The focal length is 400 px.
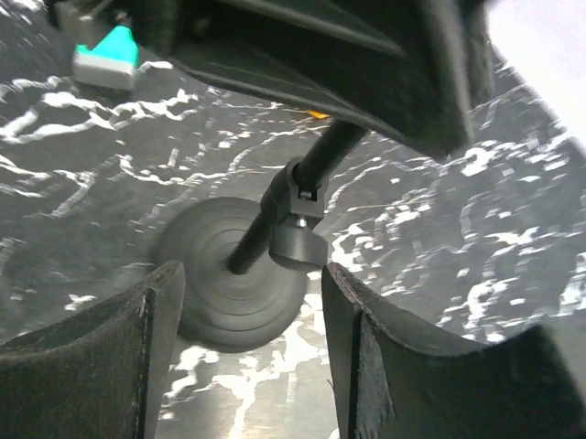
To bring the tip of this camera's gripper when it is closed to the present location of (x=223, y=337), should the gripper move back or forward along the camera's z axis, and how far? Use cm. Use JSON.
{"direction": "forward", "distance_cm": 10.6}

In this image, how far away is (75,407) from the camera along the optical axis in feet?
0.207

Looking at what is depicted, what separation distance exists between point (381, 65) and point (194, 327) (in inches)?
8.25

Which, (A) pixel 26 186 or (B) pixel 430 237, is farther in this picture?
(B) pixel 430 237

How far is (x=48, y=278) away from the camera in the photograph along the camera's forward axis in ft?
0.798

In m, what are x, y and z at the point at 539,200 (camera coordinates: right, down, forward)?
(0.265, -0.020, 0.440)

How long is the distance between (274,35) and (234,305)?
7.71 inches

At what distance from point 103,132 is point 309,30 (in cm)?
25.6

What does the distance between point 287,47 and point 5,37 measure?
1.058 ft

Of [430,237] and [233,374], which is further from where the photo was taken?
[430,237]

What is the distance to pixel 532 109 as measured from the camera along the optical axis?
50.9 cm

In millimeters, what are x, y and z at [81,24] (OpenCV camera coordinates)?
(-42, -39, 77)

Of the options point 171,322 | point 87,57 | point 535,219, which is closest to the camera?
point 171,322

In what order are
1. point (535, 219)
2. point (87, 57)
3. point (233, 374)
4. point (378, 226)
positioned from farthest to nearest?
point (535, 219) → point (378, 226) → point (87, 57) → point (233, 374)

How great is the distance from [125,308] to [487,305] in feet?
1.118

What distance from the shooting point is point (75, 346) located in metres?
0.068

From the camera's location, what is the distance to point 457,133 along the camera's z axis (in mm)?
102

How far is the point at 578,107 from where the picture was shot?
512mm

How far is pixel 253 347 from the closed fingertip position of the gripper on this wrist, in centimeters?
13.6

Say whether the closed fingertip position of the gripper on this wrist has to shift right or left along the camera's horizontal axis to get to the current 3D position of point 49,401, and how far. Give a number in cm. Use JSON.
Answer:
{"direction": "left", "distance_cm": 2.0}

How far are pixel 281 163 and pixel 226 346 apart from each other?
0.160 meters

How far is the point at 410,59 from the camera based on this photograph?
0.088m

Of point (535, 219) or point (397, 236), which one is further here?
point (535, 219)

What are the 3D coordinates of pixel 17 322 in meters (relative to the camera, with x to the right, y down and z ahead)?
(-0.166, 0.062, 0.228)

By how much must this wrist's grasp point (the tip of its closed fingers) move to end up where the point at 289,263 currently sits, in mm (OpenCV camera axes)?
(15, -2, 5)

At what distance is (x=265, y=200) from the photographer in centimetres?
17.7

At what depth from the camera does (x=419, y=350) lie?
6.3cm
